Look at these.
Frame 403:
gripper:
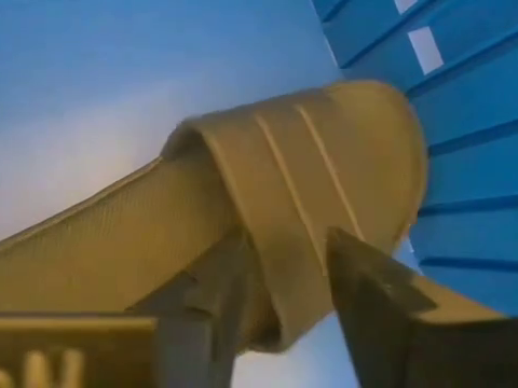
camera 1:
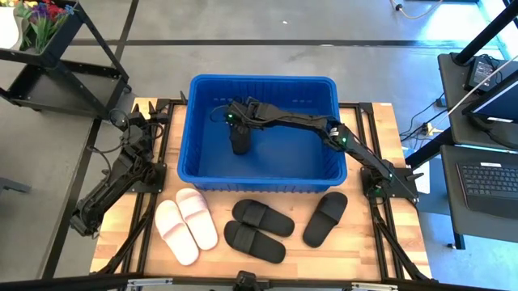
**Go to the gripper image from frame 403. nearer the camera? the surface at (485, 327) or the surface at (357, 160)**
the surface at (485, 327)

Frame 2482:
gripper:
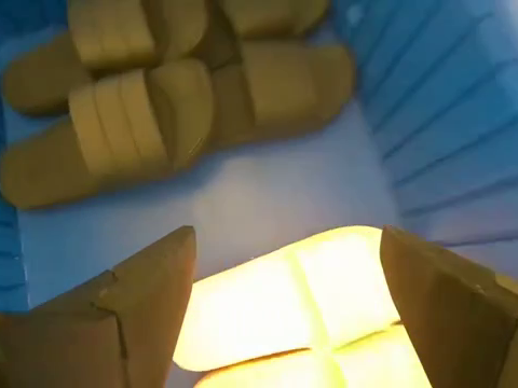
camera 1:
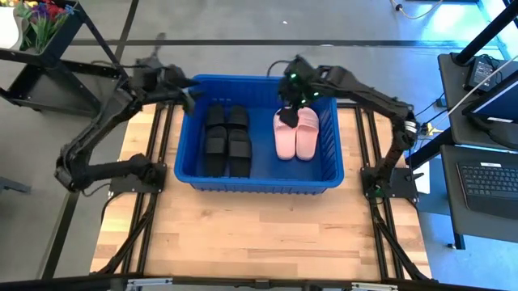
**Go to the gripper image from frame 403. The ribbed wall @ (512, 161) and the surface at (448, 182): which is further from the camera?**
the surface at (448, 182)

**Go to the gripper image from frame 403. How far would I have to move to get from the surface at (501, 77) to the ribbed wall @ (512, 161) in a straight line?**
about 35 millimeters

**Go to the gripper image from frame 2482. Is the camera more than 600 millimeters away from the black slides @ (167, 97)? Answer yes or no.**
no

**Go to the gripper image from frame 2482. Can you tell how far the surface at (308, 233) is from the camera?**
about 357 millimeters

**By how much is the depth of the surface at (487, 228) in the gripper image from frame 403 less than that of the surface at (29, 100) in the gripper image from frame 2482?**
186 millimeters

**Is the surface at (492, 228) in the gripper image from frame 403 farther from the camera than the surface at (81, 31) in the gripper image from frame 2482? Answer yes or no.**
no

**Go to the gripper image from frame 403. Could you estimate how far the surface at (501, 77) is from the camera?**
about 136 millimeters

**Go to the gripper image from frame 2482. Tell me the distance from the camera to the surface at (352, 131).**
about 379 millimeters

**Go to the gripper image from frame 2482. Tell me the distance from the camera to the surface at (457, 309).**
about 73 millimeters

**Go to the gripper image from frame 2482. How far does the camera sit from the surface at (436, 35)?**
about 248 millimeters

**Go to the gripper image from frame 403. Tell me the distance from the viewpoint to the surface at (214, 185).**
about 132 millimeters

